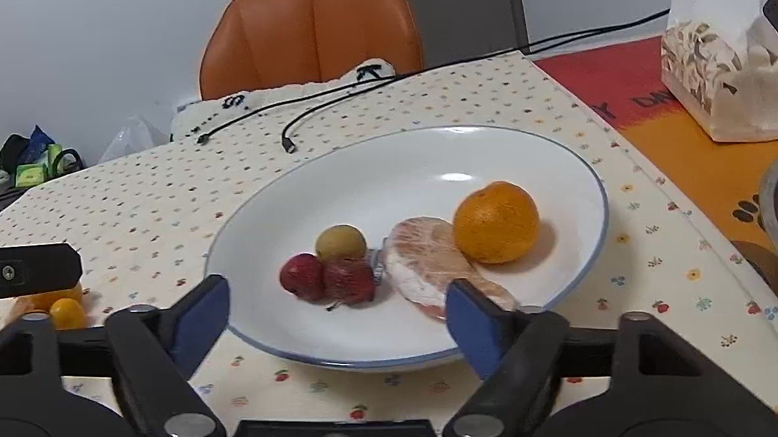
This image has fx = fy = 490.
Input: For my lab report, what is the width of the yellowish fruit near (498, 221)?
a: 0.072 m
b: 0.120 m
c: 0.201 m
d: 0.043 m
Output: d
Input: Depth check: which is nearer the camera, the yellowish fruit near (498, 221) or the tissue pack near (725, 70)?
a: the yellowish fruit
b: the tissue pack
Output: a
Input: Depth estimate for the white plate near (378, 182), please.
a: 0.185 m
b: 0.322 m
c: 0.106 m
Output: b
